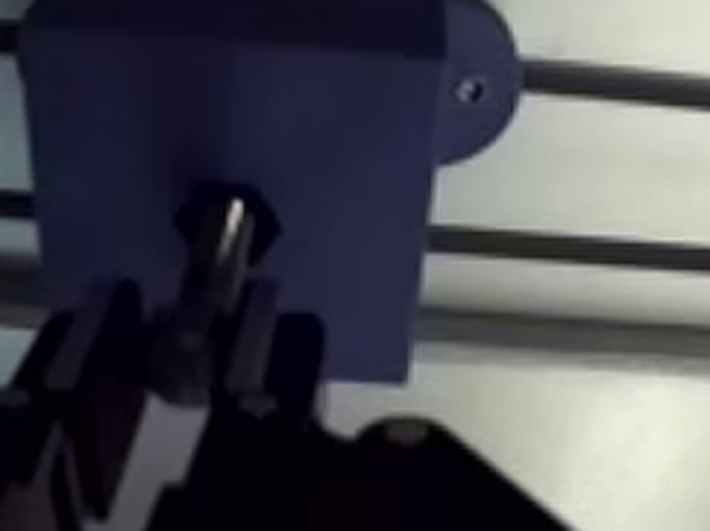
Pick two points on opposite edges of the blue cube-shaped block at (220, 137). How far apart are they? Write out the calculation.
Actual span ≈ 7.3 cm
Endpoints: (30, 124), (437, 152)
Span in pixels = √((437 − 30)² + (152 − 124)²) = 408 px
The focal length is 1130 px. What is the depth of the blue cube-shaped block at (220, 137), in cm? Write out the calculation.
Distance from the camera = focal length × actual span ÷ span in pixels = 1130 × 7.3 ÷ 408 = 20.2 cm
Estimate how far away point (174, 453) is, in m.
0.327
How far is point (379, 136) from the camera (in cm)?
19.6
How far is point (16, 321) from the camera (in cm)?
30.0
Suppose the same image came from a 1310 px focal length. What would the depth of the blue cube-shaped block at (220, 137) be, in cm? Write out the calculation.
Distance from the camera = focal length × actual span ÷ span in pixels = 1310 × 7.3 ÷ 408 = 23.4 cm
